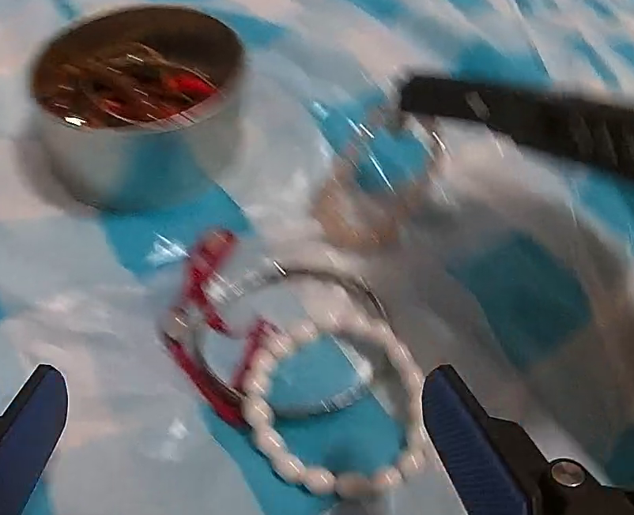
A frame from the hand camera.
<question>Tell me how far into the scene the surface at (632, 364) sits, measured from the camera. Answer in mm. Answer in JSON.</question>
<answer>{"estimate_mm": 180}</answer>
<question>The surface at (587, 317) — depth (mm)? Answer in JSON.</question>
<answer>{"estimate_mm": 188}</answer>
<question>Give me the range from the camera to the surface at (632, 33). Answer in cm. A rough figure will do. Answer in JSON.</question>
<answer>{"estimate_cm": 46}</answer>
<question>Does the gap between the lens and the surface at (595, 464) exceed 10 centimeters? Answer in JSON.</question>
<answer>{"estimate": true}</answer>
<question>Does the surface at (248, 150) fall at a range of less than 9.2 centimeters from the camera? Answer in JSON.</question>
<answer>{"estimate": false}</answer>
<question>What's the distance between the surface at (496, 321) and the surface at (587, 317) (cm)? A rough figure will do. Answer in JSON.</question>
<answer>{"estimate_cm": 5}</answer>
